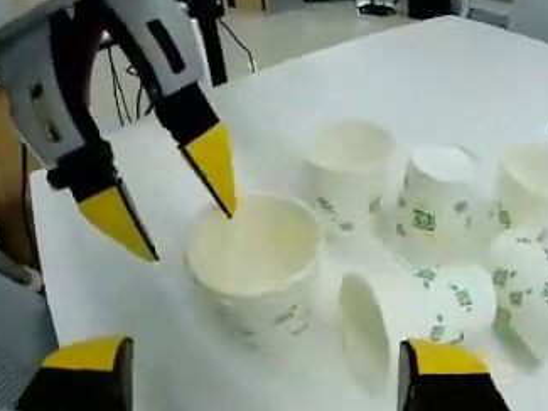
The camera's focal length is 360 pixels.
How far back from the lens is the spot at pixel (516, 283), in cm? Depth: 18.4 centimeters.
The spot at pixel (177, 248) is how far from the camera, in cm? Around 31.2 centimeters.
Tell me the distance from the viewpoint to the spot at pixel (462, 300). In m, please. Estimated at 0.178 meters.
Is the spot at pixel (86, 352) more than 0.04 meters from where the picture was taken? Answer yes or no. Yes.
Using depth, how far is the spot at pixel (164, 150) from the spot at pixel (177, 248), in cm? 18.2 centimeters or so.
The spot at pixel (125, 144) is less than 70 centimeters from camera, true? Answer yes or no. Yes.
